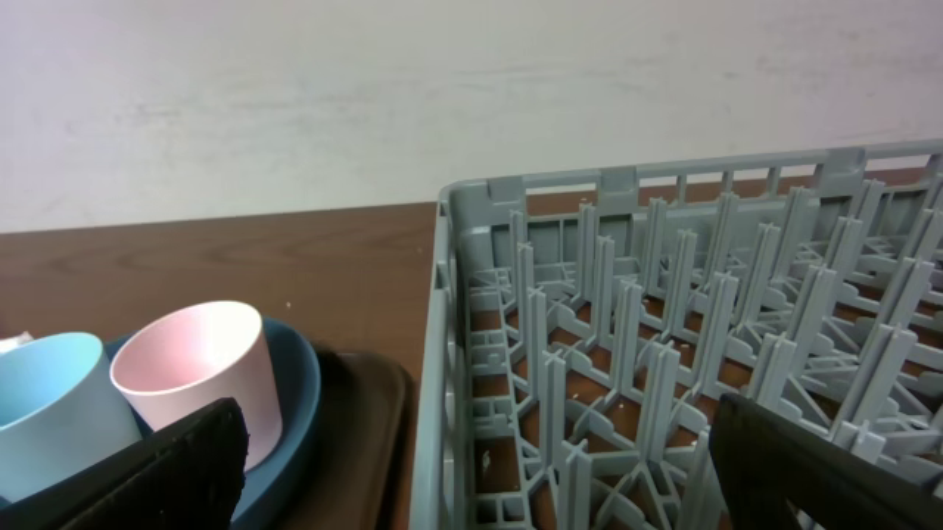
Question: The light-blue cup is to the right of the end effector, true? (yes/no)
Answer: No.

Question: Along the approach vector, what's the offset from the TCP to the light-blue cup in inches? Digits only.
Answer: 4

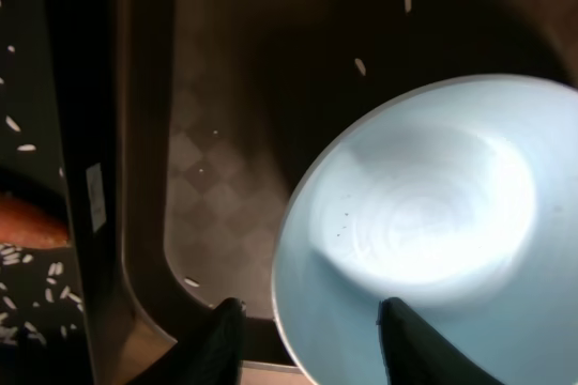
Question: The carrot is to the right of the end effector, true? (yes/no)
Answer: No.

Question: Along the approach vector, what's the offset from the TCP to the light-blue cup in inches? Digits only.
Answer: 2

